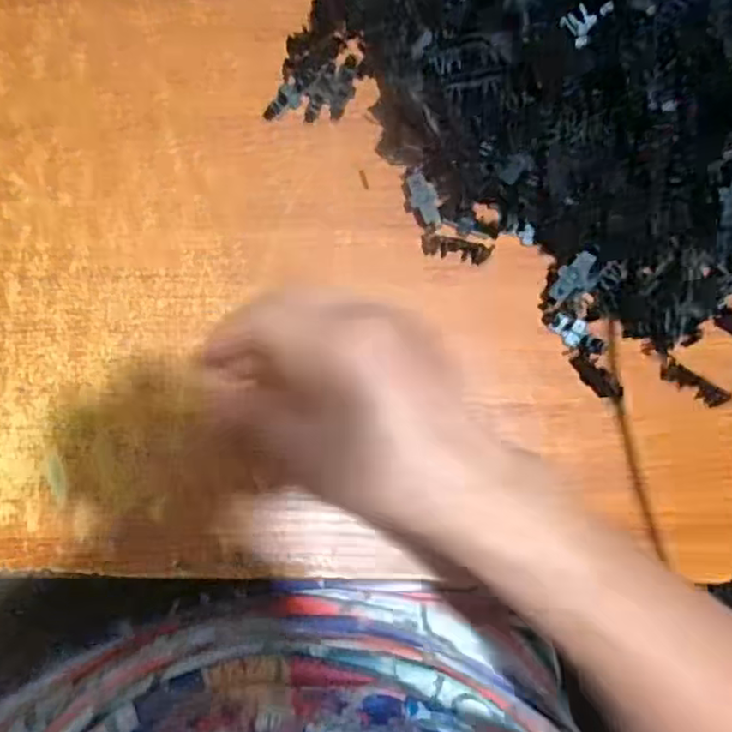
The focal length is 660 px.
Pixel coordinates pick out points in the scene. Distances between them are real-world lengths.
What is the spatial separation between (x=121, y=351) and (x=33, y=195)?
98 millimetres

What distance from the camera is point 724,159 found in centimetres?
34.2

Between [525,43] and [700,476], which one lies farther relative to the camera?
[700,476]

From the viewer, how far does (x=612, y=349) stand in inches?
14.68

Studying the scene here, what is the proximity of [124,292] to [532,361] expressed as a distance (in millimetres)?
218

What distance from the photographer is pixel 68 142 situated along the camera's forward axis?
34.6cm

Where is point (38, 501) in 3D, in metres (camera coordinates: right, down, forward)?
(-0.170, 0.070, 0.316)

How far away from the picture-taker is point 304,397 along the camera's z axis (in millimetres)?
260

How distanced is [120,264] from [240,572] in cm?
17.4

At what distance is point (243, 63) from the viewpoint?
0.368m

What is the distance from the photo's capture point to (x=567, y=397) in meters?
0.366

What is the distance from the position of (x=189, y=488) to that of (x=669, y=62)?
29.6 centimetres

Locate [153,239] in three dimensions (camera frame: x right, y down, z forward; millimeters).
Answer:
(-114, -67, 344)

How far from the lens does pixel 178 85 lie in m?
0.361

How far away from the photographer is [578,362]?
14.49 inches

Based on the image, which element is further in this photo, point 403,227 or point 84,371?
point 403,227

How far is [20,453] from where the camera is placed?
0.317 meters

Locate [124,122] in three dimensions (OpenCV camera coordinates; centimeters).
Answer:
(-13.2, -13.1, 35.3)

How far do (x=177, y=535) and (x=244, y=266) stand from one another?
0.145m

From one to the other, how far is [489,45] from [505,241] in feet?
0.305

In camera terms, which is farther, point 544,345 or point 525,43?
point 544,345
